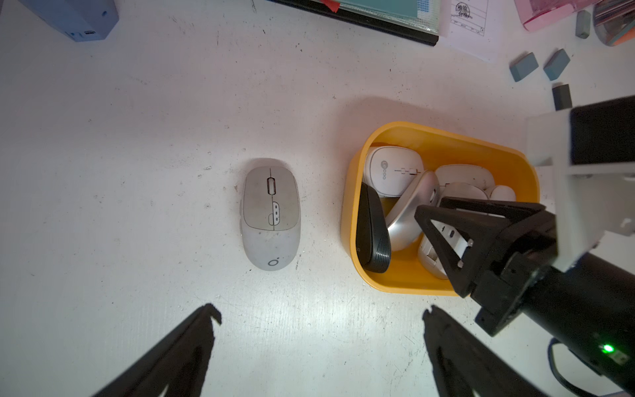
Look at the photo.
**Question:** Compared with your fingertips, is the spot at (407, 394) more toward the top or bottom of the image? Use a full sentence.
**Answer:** The spot at (407, 394) is closer to the bottom edge than the fingertips.

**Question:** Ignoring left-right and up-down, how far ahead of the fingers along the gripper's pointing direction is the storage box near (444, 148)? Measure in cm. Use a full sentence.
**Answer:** Moving straight along its axis, the tool tip reaches the level of the storage box after 19.2 cm.

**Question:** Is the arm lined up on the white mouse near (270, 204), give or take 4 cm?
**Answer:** No

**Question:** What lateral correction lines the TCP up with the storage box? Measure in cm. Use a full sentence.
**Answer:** Laterally, the storage box lies away from the gripper tips by 14.7 cm to the right.

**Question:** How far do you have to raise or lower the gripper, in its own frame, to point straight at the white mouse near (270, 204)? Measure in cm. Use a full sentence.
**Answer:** The up/down offset of the white mouse near (270, 204) from the tool axis, in the tool frame, is 2.3 cm down.

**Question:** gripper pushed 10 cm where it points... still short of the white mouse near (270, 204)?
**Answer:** Yes

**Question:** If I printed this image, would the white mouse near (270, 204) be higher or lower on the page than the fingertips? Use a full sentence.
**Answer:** In the image, the white mouse near (270, 204) appears higher than the fingertips.

